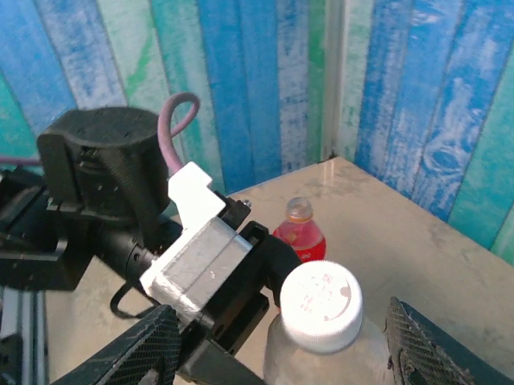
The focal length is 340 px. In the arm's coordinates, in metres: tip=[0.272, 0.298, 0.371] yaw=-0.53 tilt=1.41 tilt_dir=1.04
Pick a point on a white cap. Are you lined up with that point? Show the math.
White cap: pixel (320, 304)
Going straight down, the gripper lands: below the picture
Error right in the picture ≈ 0.013 m
Error up in the picture ≈ 0.017 m
Picture right, in the arm's axes = (cos(yaw), sin(yaw)) = (cos(-0.53), sin(-0.53)) = (0.863, -0.506)
Picture up, in the arm's axes = (-sin(yaw), cos(yaw)) = (0.506, 0.863)
Move = error right * picture right + error up * picture up = 0.013 * (0.863, -0.506) + 0.017 * (0.506, 0.863) = (0.020, 0.008) m
Goal = tip + move = (0.272, 0.298) + (0.020, 0.008) = (0.292, 0.306) m
Distance to move = sqrt(0.020^2 + 0.008^2) = 0.022 m
Lined up (within 0.02 m)? 0.022 >= 0.02, so no
